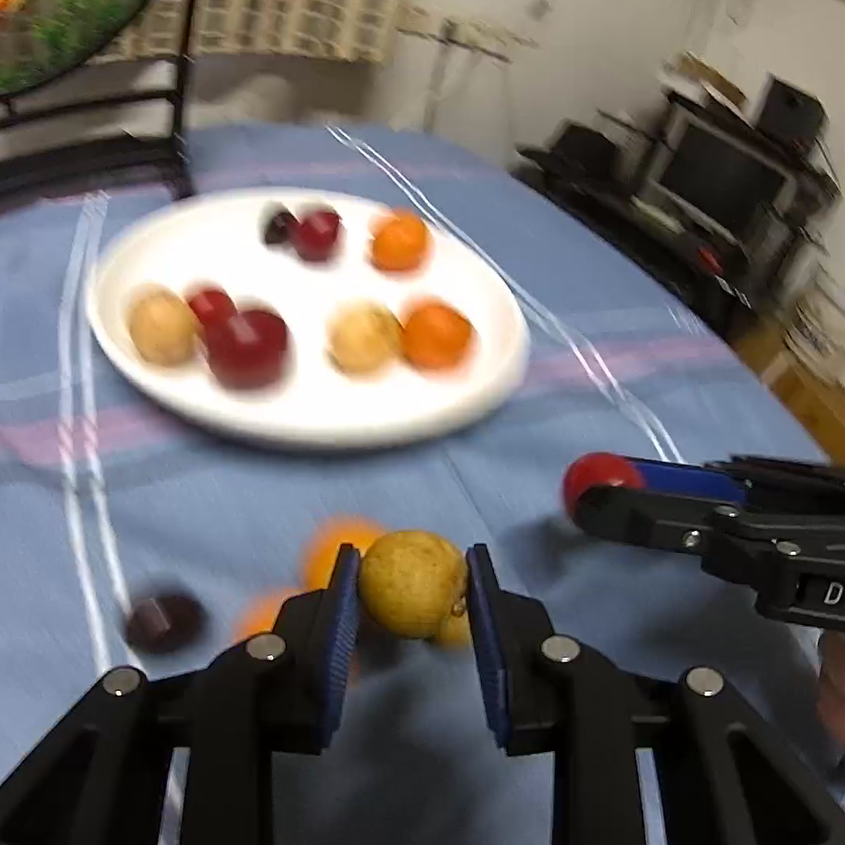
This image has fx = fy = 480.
real distance the oval white ceramic plate located at (185, 244) to the orange located at (434, 330): 187 mm
depth of the oval white ceramic plate: 286 mm
width of the orange located at (434, 330): 38 mm
foreground pick, the orange located at (434, 330) vs the speckled tan fruit located at (164, 326): the speckled tan fruit
